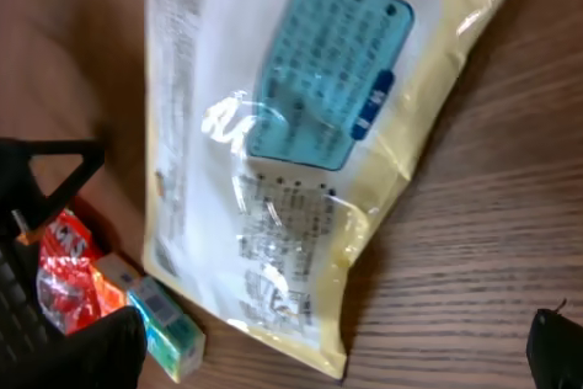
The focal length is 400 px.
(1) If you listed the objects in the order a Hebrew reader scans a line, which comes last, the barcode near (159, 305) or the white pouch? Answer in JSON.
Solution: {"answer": "the barcode"}
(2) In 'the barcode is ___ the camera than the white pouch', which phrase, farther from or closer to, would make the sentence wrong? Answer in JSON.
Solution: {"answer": "closer to"}
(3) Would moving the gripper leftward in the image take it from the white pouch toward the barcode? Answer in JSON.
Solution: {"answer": "yes"}
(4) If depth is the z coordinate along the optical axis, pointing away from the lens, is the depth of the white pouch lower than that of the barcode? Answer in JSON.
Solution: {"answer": "yes"}
